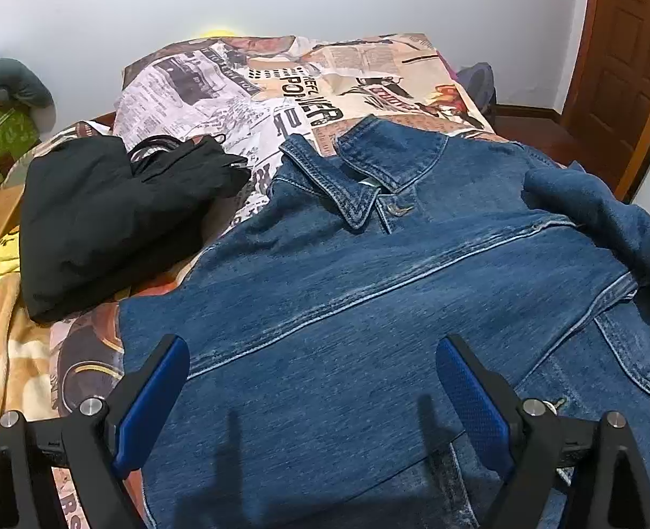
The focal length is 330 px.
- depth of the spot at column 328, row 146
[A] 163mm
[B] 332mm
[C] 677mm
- [B] 332mm
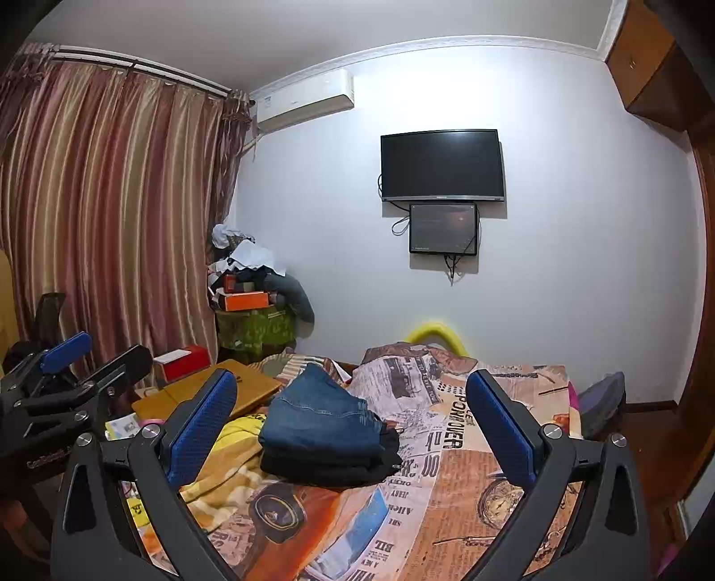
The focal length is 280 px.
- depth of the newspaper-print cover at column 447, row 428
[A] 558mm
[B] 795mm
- [A] 558mm
